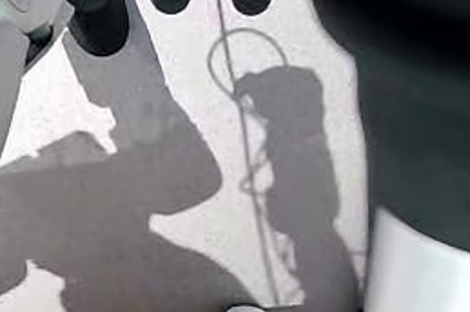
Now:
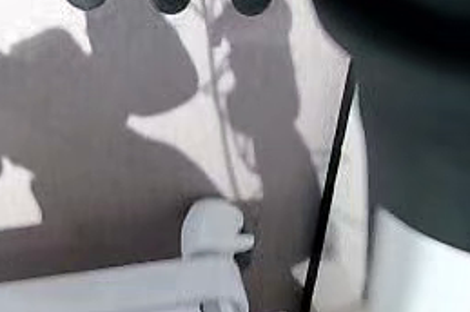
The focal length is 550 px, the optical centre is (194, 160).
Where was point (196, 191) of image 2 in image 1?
[229, 297]
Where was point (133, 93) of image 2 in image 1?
[162, 195]
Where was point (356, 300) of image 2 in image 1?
out of view
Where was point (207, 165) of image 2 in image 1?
[241, 270]
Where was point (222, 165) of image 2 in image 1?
[258, 269]
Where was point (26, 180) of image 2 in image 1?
[52, 284]
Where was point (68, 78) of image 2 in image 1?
[94, 181]
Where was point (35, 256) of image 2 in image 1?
out of view
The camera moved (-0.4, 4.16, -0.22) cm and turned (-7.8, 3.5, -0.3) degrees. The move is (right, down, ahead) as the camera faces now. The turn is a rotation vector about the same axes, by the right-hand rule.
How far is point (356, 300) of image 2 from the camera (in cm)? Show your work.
Match in image 1: out of view, so can't triangulate
Depth by eye ≈ 88.7 cm
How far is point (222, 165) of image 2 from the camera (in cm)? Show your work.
Match in image 1: (258, 269)
Lens distortion: small
With the camera's turn undone = (258, 269) rotated by (7.8, -3.5, 0.3) degrees = (223, 193)
Shift in y = 193 - 165 = 28 px
Pixels from centre = 193 - 160 = 33 px
Depth = (focal length · move down - pixels from centre · move ahead) / shift = (550 · 4.16 - 33 · (-0.22)) / 28 = (2288 - (-7.26)) / 28 = 2295.26 / 28 = 82.0 cm
